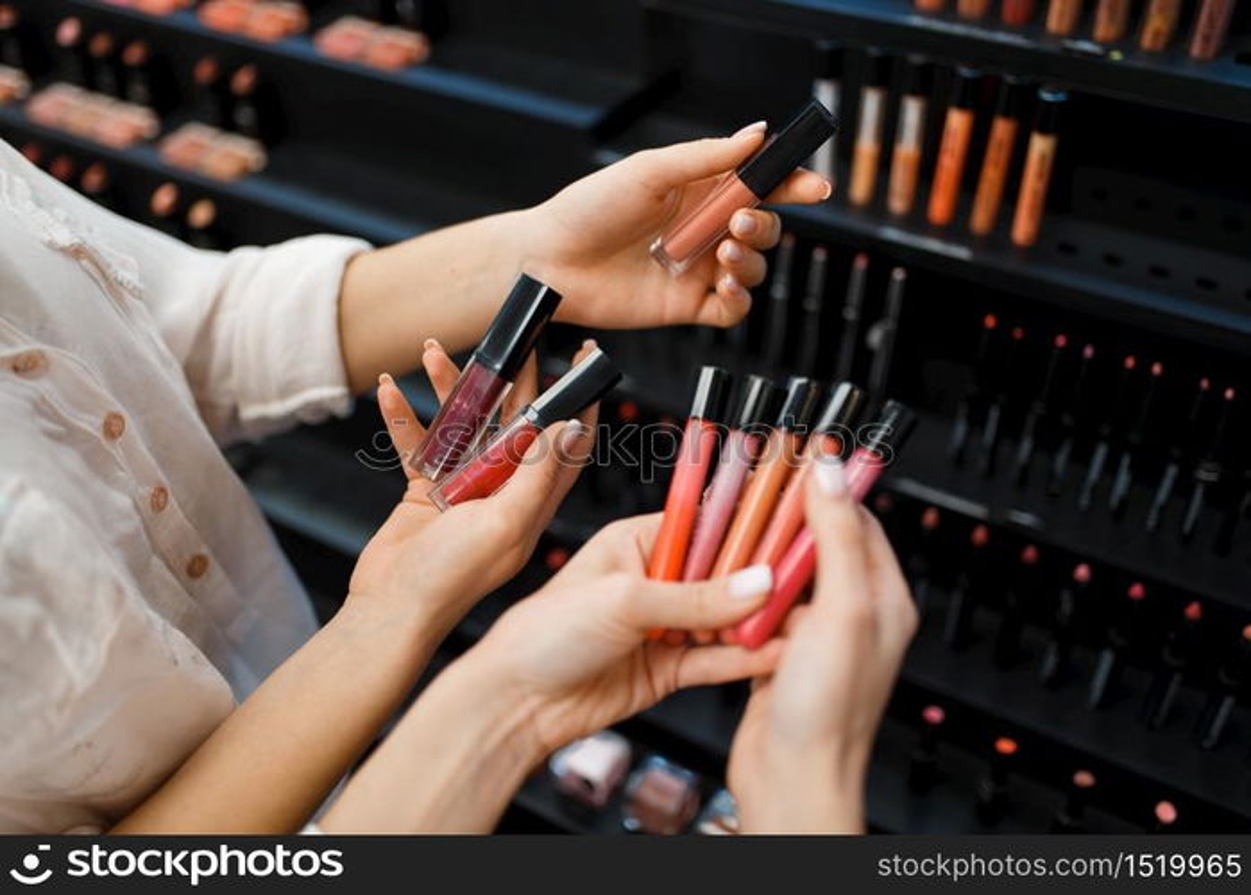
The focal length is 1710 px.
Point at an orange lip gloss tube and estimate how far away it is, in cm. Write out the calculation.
Position in the image: (768, 477)
Edges: (718, 577), (811, 380)
Size in the image = √((811 − 718)² + (577 − 380)²) = 218 px
True size ≈ 8.5 cm
Distance = focal length × true size ÷ size in the image = 1710 × 8.5 ÷ 218 = 66.7 cm
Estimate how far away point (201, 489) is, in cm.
75.3
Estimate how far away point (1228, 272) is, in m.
0.914
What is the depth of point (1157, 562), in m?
0.971
